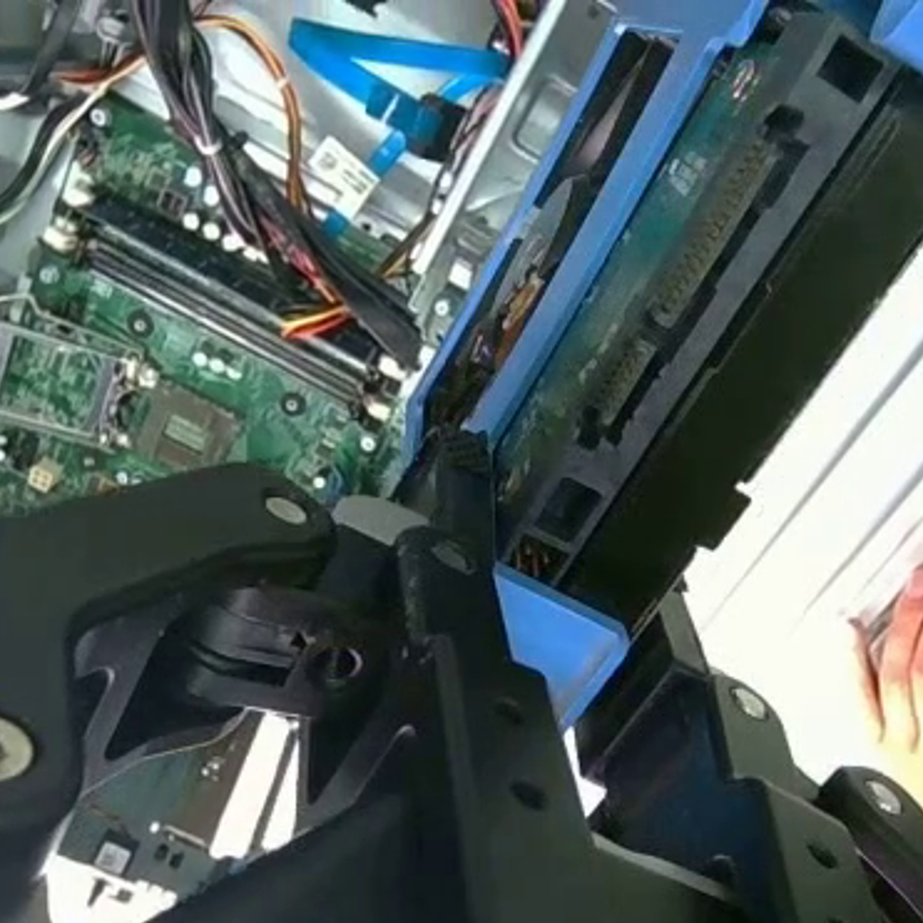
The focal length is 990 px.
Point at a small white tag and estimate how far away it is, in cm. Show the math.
Location: (332, 162)
Edges: (312, 155), (364, 198)
Apparent span = sqrt((364 - 312)^2 + (198 - 155)^2) = 67 px
Actual span: about 2.4 cm
Distance from the camera = focal length * actual span / apparent span = 990 * 2.4 / 67 = 35.5 cm
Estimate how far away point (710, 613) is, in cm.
51.6
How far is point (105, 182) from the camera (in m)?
0.410
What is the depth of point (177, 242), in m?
0.409
